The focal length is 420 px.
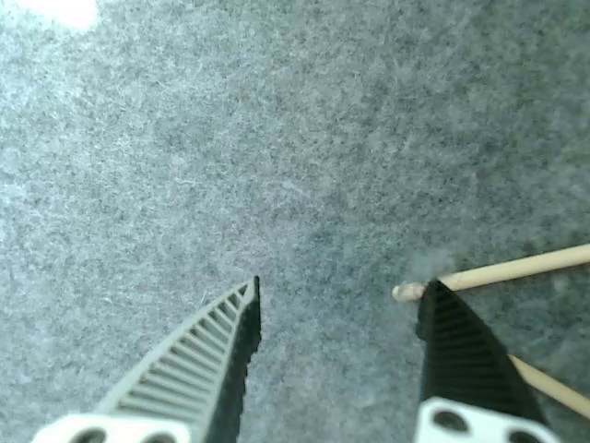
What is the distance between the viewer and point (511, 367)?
0.288 feet

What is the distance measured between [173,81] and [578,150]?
5.66 inches

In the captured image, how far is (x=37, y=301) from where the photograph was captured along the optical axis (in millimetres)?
164

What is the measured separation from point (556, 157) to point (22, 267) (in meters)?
0.201

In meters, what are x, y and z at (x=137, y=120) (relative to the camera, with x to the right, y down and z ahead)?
(-0.058, -0.038, 0.156)

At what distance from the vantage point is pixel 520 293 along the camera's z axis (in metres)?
0.146

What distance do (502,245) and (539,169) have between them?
29 mm

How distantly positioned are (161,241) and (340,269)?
0.223 ft

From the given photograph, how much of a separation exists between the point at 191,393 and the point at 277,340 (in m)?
0.074

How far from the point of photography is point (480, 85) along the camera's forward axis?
0.469 ft

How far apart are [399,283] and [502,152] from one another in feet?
0.188

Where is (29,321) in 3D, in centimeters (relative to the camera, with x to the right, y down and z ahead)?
(-10.5, 3.9, 16.5)

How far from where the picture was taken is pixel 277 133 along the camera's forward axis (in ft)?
0.495

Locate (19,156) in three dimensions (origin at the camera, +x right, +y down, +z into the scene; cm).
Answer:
(-10.6, -2.5, 16.1)

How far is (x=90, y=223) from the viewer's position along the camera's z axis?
0.160 meters

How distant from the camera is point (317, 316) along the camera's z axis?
0.153 m

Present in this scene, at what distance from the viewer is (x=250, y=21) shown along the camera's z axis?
150mm

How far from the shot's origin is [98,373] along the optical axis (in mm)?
163
